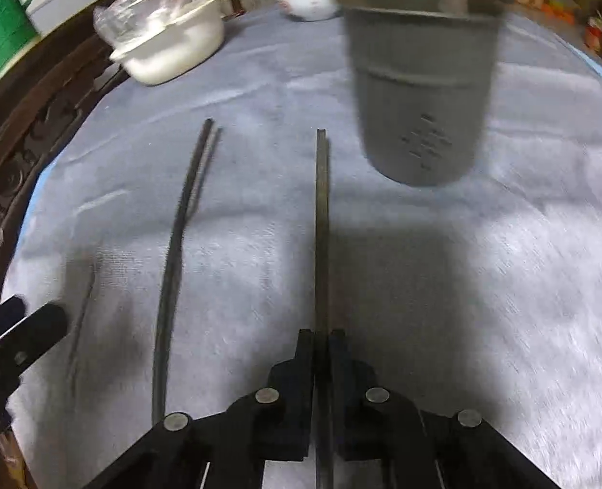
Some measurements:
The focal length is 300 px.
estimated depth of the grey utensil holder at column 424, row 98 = 10.5 centimetres.
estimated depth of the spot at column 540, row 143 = 14.9 centimetres.
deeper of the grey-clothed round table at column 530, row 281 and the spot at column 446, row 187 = The spot at column 446, row 187.
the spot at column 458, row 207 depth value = 14.1 centimetres.
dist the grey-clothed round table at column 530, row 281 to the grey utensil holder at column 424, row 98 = 9.9 centimetres.
